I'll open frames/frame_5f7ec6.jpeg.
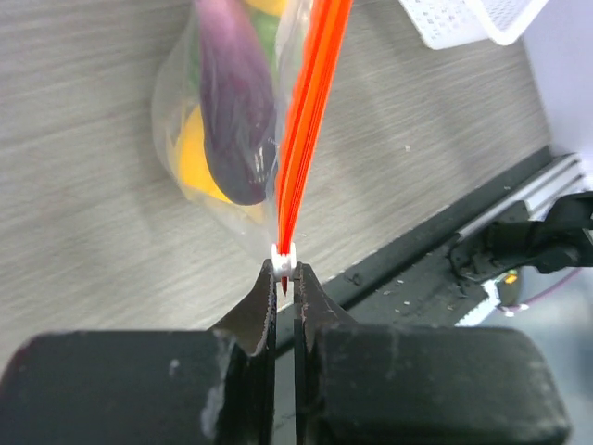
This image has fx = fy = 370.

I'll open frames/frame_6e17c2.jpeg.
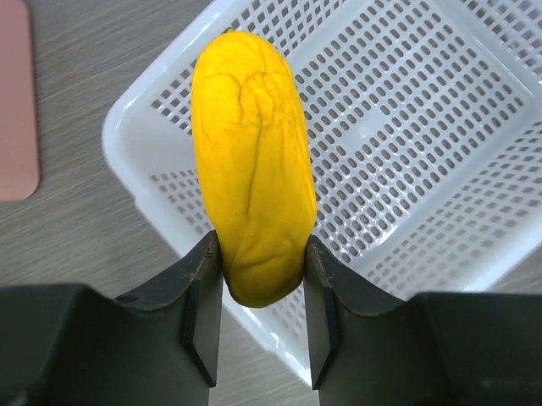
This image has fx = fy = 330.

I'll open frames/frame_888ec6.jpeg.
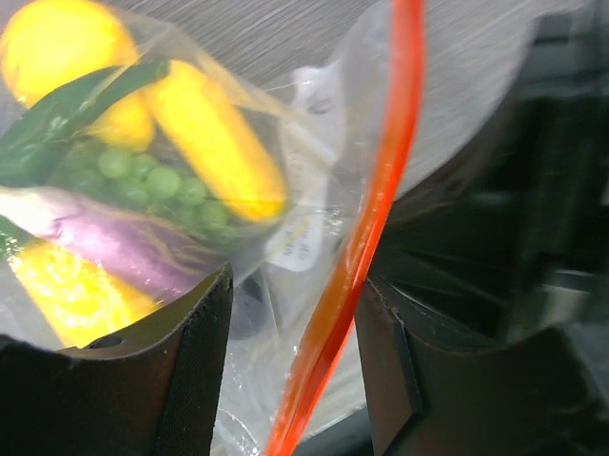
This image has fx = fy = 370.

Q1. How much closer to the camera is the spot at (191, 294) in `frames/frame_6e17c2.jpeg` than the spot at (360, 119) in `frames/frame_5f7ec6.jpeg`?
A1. 35.7 cm

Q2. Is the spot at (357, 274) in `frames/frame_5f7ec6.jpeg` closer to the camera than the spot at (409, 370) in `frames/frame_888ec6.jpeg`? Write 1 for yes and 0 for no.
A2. 0

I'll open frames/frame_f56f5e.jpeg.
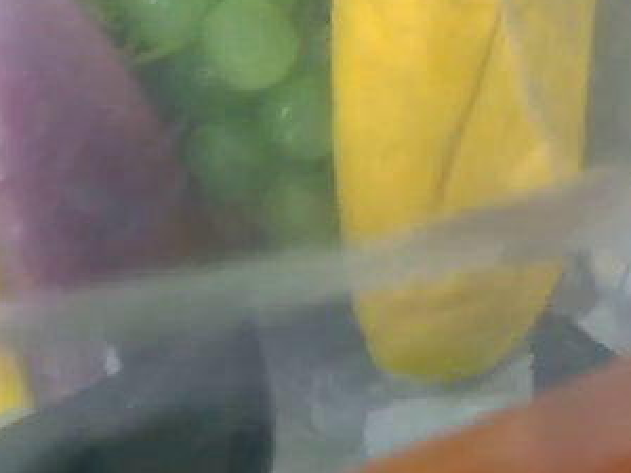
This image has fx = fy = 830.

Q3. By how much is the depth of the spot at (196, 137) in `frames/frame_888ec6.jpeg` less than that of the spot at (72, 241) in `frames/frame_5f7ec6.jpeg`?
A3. 6.8 cm

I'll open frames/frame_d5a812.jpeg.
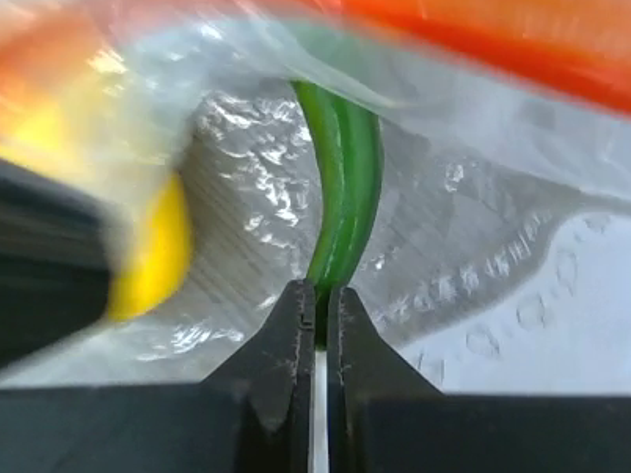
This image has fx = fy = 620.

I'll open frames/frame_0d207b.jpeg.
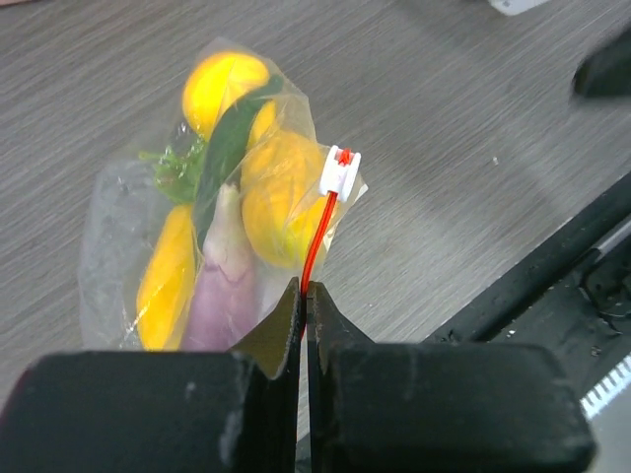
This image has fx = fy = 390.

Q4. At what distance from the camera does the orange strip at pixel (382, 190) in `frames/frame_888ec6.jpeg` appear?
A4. 13.8 cm

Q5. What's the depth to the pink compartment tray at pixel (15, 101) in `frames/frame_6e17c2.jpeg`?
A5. 34.5 cm

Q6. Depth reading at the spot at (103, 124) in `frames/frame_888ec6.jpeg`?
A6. 20.9 cm

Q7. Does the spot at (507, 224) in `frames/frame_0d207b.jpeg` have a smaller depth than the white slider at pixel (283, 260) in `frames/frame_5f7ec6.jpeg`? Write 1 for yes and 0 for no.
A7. 0

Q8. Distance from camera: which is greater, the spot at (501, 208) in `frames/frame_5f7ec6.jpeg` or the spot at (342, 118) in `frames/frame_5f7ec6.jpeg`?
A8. The spot at (501, 208) in `frames/frame_5f7ec6.jpeg`

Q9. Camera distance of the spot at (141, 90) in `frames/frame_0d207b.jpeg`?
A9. 34.3 cm

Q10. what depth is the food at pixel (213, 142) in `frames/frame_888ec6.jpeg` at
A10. 22.5 cm

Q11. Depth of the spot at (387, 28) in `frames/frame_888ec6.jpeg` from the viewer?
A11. 26.2 cm

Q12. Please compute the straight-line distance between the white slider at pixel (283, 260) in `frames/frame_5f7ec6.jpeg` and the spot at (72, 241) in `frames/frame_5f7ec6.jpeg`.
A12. 23.3 cm

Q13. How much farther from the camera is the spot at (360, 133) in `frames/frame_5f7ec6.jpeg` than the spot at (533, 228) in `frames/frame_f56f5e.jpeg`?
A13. 28.5 cm

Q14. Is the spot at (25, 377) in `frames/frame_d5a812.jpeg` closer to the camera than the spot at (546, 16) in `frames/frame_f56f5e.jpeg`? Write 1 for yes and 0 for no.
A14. 0

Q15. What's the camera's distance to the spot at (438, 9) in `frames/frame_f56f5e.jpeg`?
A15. 14.7 cm

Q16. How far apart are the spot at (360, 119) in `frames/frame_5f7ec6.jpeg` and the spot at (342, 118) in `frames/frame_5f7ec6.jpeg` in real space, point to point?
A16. 2.8 cm

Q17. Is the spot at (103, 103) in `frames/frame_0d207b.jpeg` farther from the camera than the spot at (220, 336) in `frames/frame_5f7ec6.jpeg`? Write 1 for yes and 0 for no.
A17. 1

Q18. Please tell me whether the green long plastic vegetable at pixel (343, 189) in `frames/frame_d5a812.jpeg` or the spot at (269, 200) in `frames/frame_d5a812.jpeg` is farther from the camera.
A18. The spot at (269, 200) in `frames/frame_d5a812.jpeg`

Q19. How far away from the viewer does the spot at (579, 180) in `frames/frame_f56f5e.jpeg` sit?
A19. 15.3 cm

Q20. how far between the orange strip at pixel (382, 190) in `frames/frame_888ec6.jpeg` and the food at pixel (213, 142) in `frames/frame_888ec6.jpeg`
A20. 12.7 cm

